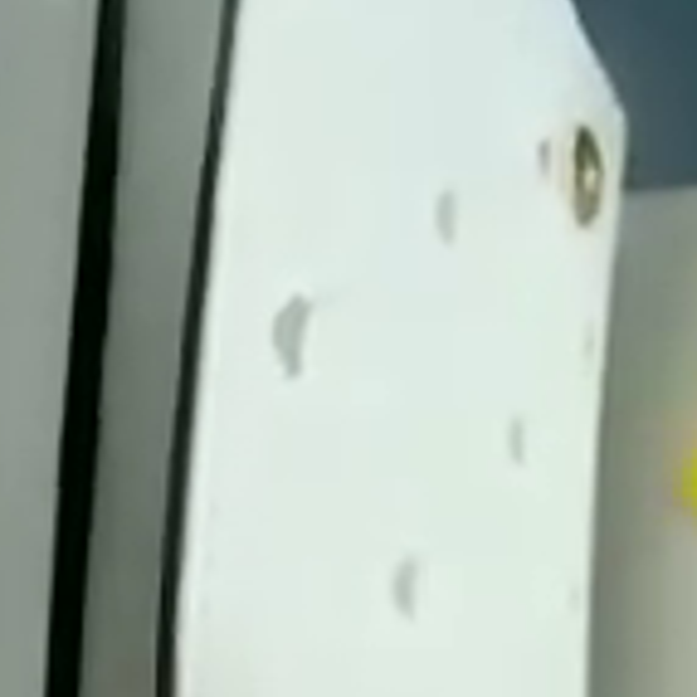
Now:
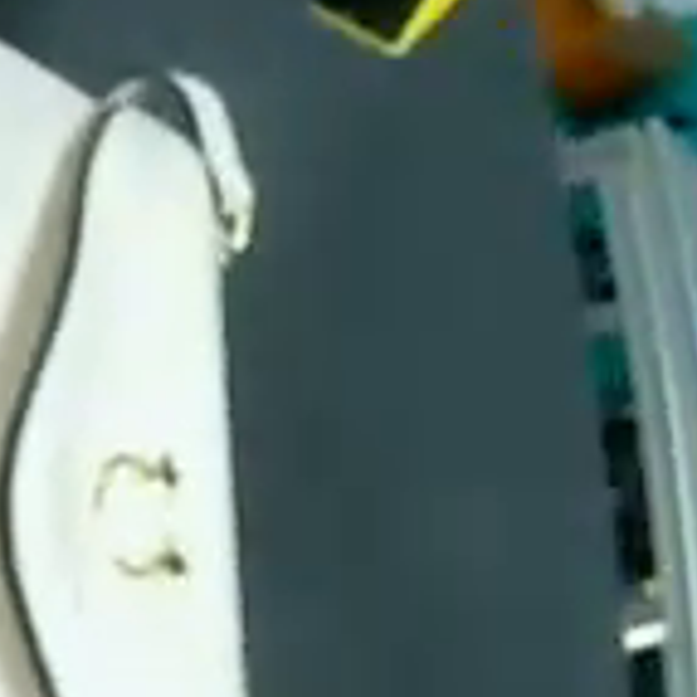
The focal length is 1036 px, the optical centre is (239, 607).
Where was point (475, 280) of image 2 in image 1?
out of view
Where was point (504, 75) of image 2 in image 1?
out of view
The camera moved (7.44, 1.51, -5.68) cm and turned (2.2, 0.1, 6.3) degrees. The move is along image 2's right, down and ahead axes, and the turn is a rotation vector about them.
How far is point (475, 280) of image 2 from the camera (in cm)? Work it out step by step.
Same point in image 1: out of view, so can't triangulate
Depth: about 46.2 cm
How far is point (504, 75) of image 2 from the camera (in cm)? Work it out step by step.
Same point in image 1: out of view, so can't triangulate
Depth: about 53.2 cm
